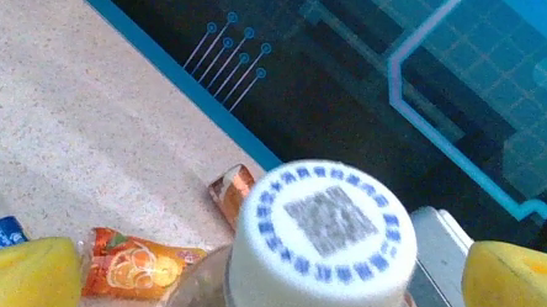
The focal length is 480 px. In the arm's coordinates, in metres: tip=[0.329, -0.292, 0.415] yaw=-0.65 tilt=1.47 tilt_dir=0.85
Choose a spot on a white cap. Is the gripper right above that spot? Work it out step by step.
White cap: at (286, 274)
Going straight down, the gripper lands at: (270, 264)
Offset right in the image ≈ -0.009 m (measured in the arm's xy plane; from this camera angle, the point appears right of the landing spot)
Offset up in the image ≈ -0.015 m
Image right, in the arm's axes = (cos(yaw), sin(yaw)) = (cos(-0.65), sin(-0.65)) = (0.796, -0.605)
Image up, in the arm's axes = (-sin(yaw), cos(yaw)) = (0.605, 0.796)
Move = offset right × image right + offset up × image up = -0.009 × (0.796, -0.605) + (-0.015) × (0.605, 0.796) = (-0.016, -0.006) m
Goal = tip + move = (0.329, -0.292) + (-0.016, -0.006) = (0.313, -0.298) m
Distance to move = √((-0.016)² + (-0.006)²) = 0.017 m
Lined up (within 0.02 m)? 0.017 < 0.02, so yes
